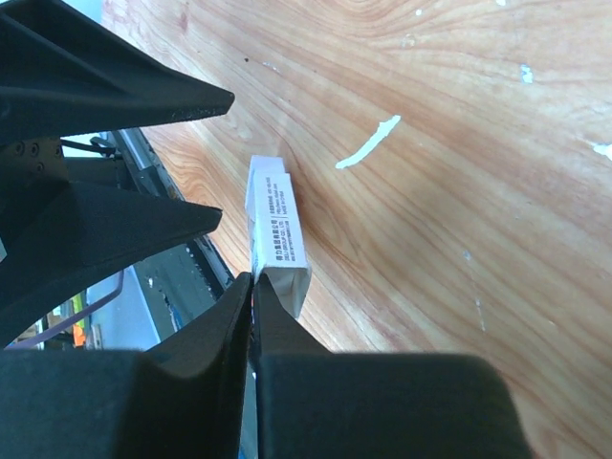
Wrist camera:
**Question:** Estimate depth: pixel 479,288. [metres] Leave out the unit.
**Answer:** 0.114

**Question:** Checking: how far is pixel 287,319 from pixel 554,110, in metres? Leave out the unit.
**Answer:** 0.077

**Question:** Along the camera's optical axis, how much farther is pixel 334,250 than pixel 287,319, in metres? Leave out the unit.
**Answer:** 0.065

